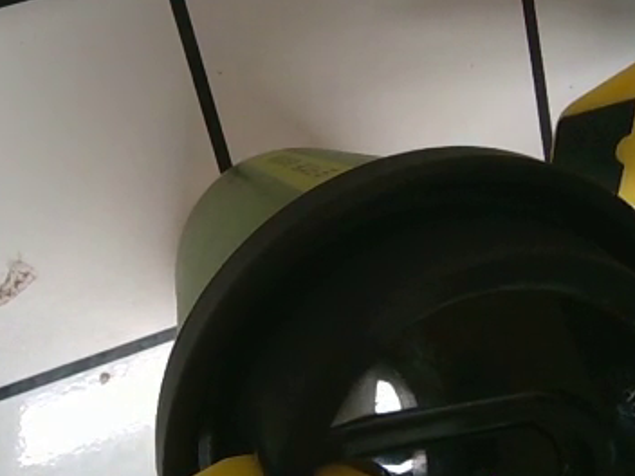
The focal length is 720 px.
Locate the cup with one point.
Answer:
(235, 208)

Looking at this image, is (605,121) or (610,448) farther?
(605,121)

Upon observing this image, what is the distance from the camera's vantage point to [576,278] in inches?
3.65

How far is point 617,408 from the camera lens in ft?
0.348

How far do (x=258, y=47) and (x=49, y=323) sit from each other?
0.096 metres

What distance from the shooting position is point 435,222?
0.315 ft

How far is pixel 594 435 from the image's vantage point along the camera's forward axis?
0.336ft

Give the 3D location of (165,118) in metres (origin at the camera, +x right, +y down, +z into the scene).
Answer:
(-0.041, -0.032, 0.190)

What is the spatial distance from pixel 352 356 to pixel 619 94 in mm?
101

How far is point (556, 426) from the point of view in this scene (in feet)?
0.330

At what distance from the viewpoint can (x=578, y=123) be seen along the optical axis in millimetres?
156

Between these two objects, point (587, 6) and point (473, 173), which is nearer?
point (473, 173)

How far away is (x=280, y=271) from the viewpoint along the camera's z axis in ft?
0.311

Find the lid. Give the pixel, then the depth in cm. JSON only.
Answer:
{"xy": [424, 253], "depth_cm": 8.9}

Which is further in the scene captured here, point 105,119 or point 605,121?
point 105,119

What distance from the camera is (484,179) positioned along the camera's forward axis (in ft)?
0.330

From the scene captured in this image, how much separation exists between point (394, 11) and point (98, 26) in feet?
0.266

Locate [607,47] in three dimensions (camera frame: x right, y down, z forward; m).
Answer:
(0.089, -0.059, 0.225)

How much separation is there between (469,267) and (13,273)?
0.470ft
